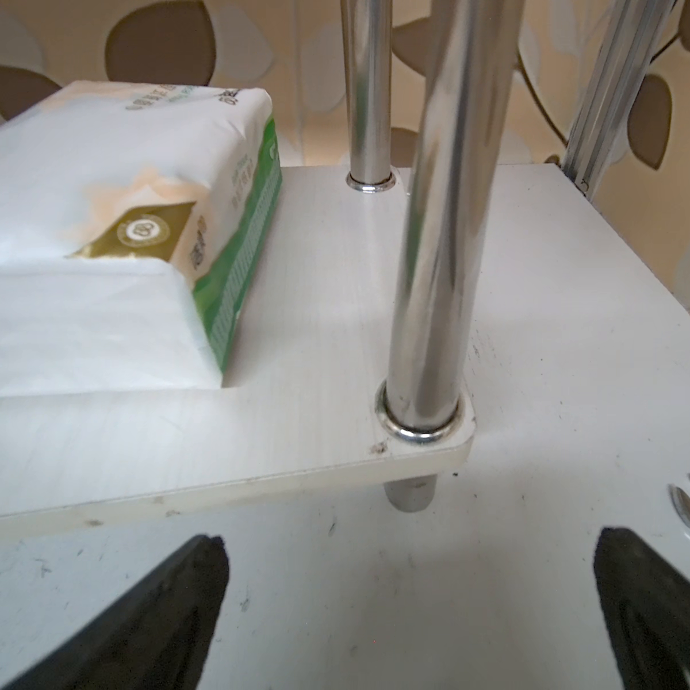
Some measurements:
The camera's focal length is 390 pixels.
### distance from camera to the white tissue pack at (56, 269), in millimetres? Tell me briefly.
The white tissue pack at (56, 269) sits about 97 mm away.

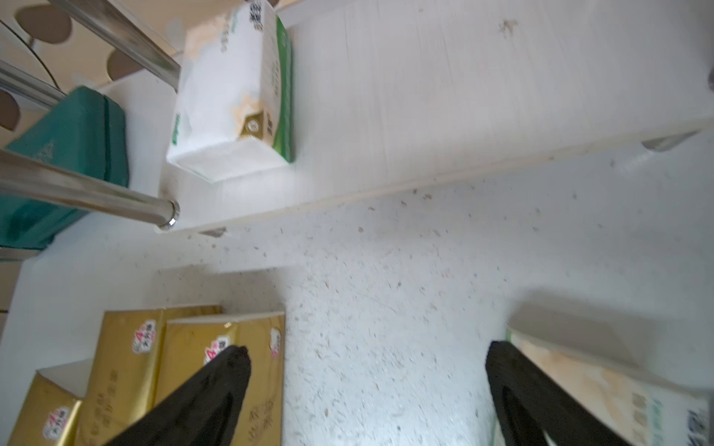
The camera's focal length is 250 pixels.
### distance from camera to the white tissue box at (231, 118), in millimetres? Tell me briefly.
The white tissue box at (231, 118) sits about 196 mm away.

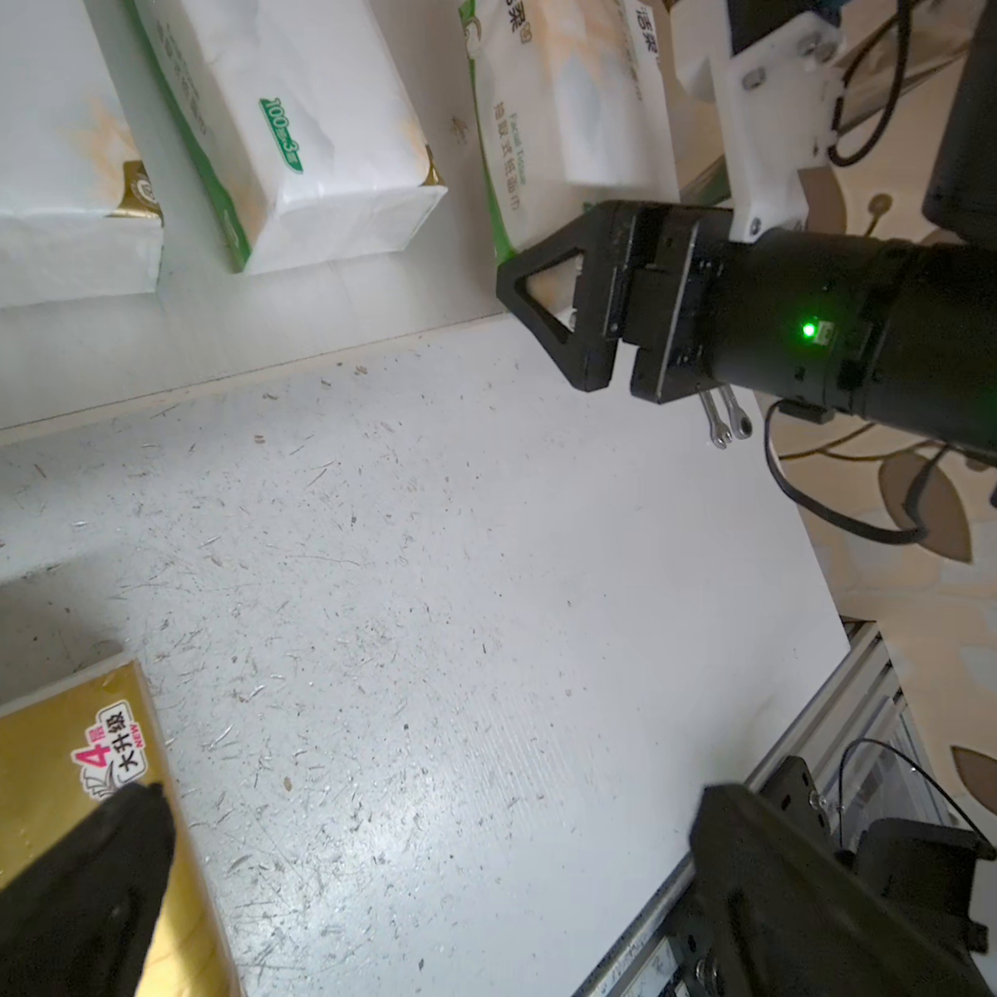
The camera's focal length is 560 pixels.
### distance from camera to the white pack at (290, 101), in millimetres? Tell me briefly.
The white pack at (290, 101) sits about 205 mm away.

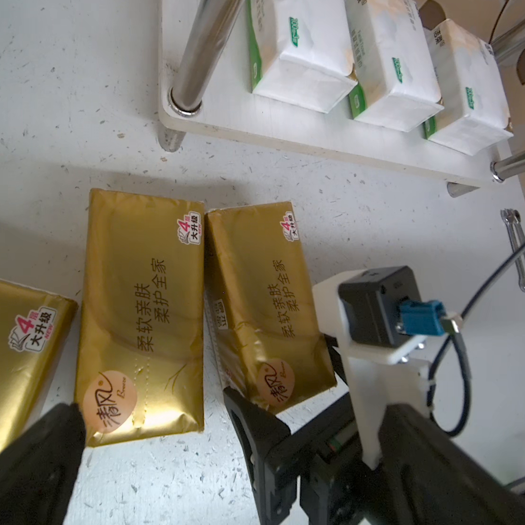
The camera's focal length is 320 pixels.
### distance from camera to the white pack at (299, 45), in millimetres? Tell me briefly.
The white pack at (299, 45) sits about 261 mm away.

